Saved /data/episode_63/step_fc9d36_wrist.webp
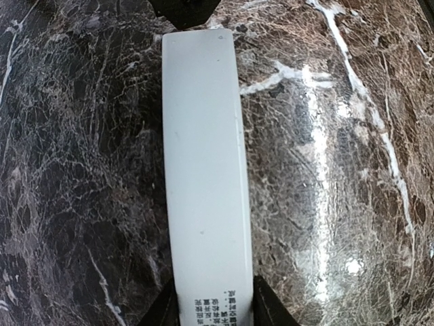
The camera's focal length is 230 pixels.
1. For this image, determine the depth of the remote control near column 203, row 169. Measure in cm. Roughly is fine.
8
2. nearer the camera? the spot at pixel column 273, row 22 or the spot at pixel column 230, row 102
spot at pixel column 230, row 102
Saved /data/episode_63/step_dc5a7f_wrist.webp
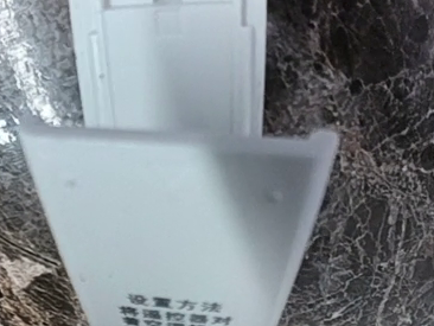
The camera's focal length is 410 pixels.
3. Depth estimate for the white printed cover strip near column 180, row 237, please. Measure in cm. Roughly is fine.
4
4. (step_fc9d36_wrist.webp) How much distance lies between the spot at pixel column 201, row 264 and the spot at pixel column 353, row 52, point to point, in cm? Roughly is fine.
13
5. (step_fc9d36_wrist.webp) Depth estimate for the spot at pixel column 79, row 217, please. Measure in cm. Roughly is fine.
11
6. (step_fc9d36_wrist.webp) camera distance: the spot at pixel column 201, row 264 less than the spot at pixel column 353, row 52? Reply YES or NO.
YES.
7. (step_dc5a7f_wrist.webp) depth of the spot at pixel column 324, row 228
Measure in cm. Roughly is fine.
11
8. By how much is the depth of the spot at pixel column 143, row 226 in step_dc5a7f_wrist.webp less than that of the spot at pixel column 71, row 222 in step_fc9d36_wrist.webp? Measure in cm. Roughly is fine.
6
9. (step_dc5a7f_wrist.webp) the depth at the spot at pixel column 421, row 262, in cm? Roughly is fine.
12
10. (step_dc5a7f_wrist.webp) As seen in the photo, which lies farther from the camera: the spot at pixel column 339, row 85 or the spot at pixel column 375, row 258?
spot at pixel column 375, row 258
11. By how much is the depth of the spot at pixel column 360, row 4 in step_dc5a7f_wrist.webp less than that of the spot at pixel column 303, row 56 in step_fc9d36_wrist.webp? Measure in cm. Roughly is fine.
3
